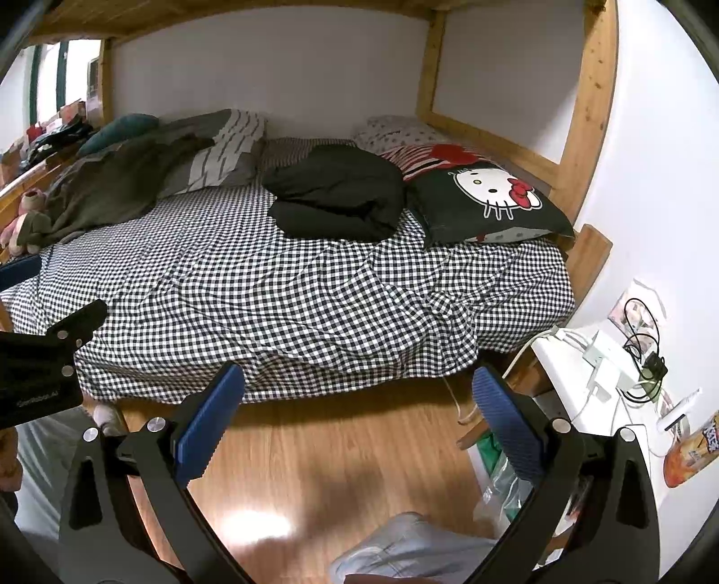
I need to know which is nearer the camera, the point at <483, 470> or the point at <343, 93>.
the point at <483, 470>
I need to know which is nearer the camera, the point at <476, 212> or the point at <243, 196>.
the point at <476, 212>
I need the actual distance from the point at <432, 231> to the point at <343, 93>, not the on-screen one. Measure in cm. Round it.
132 centimeters
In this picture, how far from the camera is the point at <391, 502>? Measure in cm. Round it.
63 centimeters
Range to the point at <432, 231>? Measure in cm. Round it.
62 centimeters
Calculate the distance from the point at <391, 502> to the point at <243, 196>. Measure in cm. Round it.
106 centimeters
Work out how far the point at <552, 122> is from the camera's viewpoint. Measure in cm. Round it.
63 centimeters
